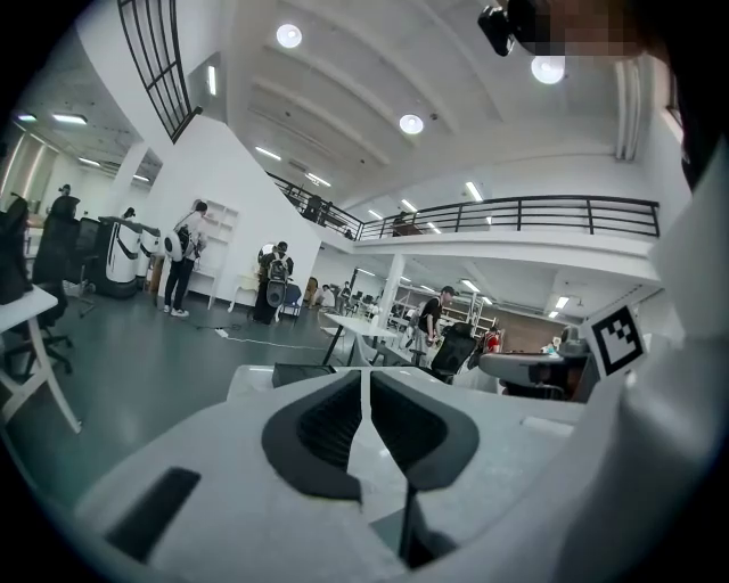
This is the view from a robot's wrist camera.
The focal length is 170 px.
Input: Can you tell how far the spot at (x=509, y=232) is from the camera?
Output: 236.9 cm.
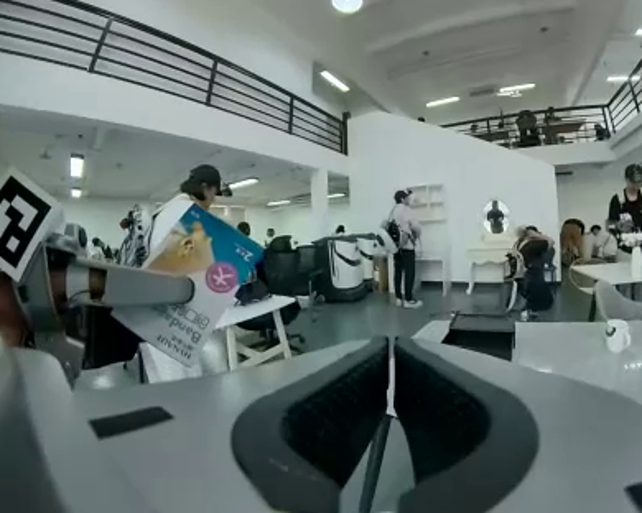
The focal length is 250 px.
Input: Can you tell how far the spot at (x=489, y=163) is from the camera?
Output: 327.8 cm.
